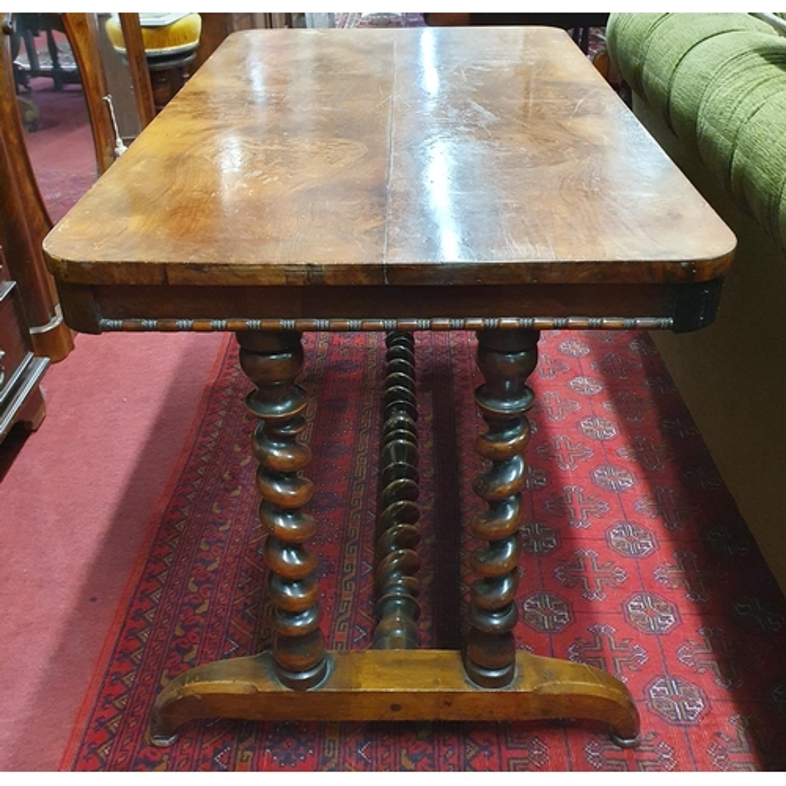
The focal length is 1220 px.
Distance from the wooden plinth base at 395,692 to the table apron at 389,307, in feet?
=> 1.5
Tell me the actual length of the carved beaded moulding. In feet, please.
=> 1.8
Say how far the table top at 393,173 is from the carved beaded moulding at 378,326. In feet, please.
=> 0.7
